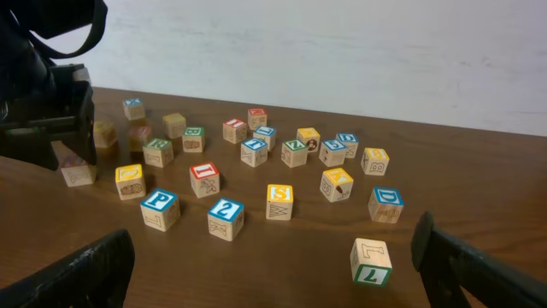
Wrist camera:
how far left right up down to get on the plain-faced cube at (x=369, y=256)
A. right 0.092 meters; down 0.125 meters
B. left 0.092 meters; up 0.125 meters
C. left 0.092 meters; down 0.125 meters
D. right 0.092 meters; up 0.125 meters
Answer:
A.
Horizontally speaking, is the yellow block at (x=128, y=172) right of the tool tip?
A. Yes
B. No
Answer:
B.
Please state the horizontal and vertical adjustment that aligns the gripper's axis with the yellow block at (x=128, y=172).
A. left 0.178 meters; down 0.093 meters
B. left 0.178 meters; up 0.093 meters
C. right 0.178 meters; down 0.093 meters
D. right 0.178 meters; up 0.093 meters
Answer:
A.
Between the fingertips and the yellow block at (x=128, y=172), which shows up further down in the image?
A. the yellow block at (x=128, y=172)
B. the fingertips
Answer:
B.
